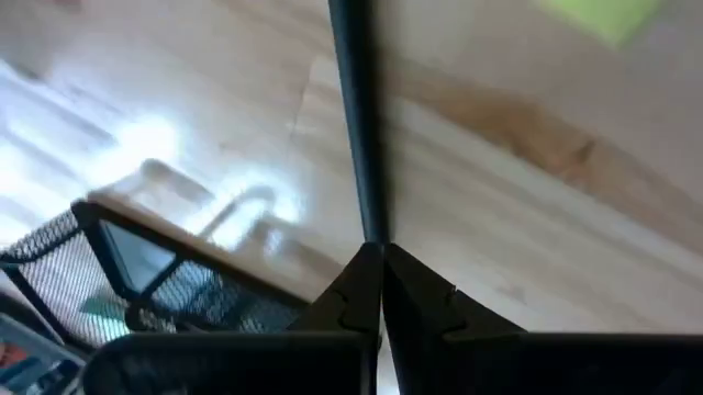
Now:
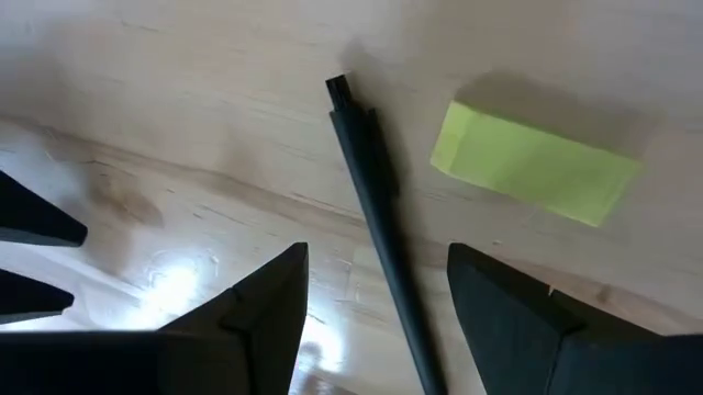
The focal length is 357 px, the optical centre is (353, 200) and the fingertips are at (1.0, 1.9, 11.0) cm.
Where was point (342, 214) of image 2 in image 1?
[303, 7]
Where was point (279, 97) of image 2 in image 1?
out of view
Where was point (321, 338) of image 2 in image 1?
[272, 179]
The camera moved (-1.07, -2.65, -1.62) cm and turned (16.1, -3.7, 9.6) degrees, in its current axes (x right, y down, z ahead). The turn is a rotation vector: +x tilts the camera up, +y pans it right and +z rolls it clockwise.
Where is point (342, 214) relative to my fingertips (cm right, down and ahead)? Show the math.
Same point in image 1: (303, 7)
Lens distortion: small
With the camera's turn undone = (303, 7) rotated by (-16.1, 3.7, -9.6) degrees = (310, 131)
Disparity in y = 131 - 214 = -83 px
Pixels from centre = 131 - 200 = -69 px
Depth = (focal length × move down - pixels from centre × move ahead) / disparity = (357 × (-2.65) - (-69) × (-1.62)) / (-83) = (-946.05 - 111.78) / (-83) = -1057.83 / (-83) = 12.7 cm
Right of the camera = (x - centre x) × depth / focal length = (342 - 353) × 12.7 / 357 = -0.4 cm
Down from the camera = (y - centre y) × depth / focal length = (214 - 200) × 12.7 / 357 = 0.5 cm
From the fingertips = (right, down, depth) - fingertips = (-0.4, 0.5, 12.7) - (1.0, 1.9, 11.0) = (-1.4, -1.4, 1.7) cm
Between the fingers? no
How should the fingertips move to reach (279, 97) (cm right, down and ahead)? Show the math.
Same point in image 1: out of view, so can't triangulate
Depth by eye ≈ 12.1 cm
Right of the camera = (x - centre x) × depth / focal length = (279 - 353) × 12.1 / 357 = -2.5 cm
Down from the camera = (y - centre y) × depth / focal length = (97 - 200) × 12.1 / 357 = -3.5 cm
From the fingertips = (right, down, depth) - fingertips = (-2.5, -3.5, 12.1) - (1.0, 1.9, 11.0) = (-3.5, -5.4, 1.1) cm
Between the fingers? no
